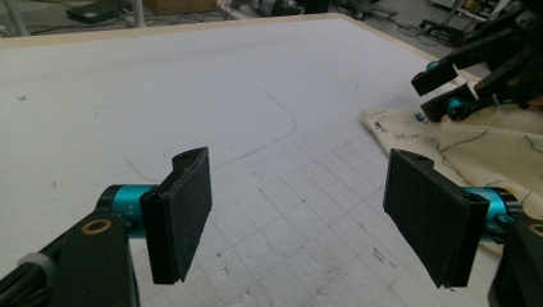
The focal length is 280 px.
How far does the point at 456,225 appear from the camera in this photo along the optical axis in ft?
0.214

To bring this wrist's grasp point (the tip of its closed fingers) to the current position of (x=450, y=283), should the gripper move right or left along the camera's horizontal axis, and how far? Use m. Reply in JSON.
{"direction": "right", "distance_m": 0.034}

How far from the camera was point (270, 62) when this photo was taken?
1.127 ft

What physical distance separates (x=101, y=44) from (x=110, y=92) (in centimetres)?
10.3

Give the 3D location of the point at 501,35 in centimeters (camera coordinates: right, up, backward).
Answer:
(20.0, 10.3, -24.0)

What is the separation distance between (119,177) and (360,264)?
16.0 centimetres

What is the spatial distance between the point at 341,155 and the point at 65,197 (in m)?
0.195

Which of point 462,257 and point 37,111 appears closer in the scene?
point 462,257

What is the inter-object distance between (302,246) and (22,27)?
1838 millimetres

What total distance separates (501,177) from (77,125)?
0.336 meters

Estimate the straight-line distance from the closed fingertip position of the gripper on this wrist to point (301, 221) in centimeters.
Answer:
7.5

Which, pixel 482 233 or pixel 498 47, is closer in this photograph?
pixel 482 233

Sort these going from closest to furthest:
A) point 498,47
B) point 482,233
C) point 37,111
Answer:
point 482,233 < point 37,111 < point 498,47

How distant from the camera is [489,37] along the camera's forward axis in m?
0.250

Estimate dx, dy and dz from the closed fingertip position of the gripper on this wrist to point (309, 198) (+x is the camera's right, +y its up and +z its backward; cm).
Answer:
(1.7, -2.4, -8.0)

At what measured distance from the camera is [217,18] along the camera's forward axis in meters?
2.232

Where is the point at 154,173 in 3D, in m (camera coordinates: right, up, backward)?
(-0.079, -0.013, -0.186)

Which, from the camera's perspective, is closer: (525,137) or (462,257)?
(462,257)

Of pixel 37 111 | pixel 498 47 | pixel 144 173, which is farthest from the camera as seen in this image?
pixel 498 47

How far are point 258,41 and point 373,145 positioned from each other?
0.226 meters

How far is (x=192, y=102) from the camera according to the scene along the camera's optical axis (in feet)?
0.825

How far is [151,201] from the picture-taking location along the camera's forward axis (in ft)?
0.216

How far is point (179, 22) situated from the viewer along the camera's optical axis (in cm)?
204.6

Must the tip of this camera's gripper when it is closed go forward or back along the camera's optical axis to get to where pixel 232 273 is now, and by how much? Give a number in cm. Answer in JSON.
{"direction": "forward", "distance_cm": 3.4}

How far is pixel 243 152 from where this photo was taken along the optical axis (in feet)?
0.708

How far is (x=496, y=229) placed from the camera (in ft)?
0.218

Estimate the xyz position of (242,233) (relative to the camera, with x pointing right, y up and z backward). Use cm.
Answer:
(-1.7, -4.8, -16.5)
